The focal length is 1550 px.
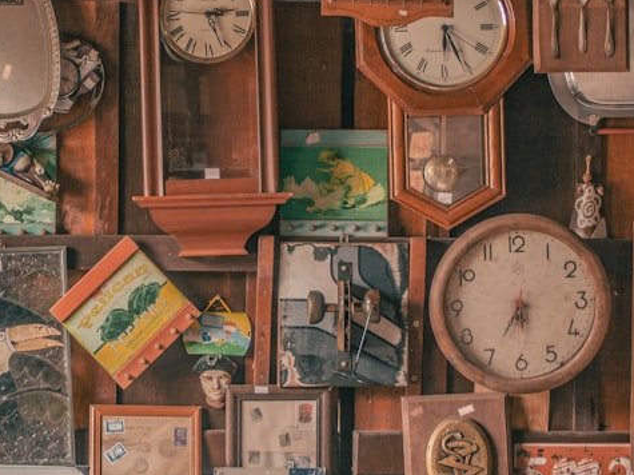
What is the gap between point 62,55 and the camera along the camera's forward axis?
4.59 m

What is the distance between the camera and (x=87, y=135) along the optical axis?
15.3 feet

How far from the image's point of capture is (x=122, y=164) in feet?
15.3

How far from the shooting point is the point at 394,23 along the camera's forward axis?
4388 millimetres

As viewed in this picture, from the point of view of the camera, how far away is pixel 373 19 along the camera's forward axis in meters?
4.38

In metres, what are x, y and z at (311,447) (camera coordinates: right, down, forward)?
(-0.02, 0.63, 4.68)

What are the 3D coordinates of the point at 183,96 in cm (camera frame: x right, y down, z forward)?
(-39, -42, 457)

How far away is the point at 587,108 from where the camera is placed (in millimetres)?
4732

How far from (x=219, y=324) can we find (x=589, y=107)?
4.24ft

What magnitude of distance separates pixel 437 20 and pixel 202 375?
4.20 ft

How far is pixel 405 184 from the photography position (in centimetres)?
467

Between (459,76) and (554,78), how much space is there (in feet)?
0.99

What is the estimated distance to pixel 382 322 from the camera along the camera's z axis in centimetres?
469

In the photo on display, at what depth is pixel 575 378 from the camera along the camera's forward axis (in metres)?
4.80

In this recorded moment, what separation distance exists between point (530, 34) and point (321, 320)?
106 cm

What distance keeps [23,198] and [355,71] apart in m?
1.08

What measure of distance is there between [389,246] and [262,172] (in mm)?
462

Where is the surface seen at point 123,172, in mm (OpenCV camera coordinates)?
(-587, -197, 4679)
